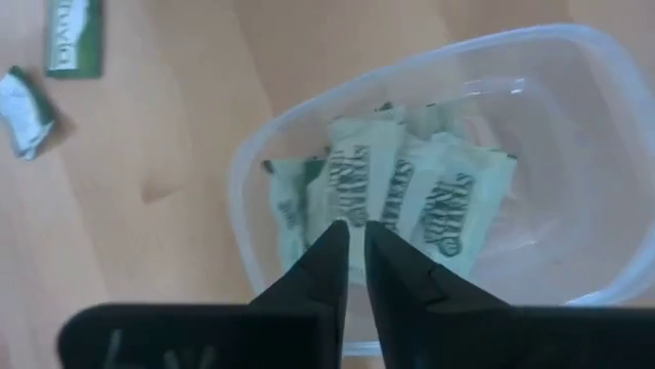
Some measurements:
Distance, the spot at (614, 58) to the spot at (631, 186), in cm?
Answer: Looks like 6.9 cm.
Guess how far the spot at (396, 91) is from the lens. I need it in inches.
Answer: The depth is 5.8 in.
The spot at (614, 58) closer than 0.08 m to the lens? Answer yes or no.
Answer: no
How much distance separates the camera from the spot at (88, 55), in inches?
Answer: Depth: 7.9 in.
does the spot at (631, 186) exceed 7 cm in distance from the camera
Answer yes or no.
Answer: yes
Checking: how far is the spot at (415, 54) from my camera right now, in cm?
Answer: Approximately 15.9 cm.
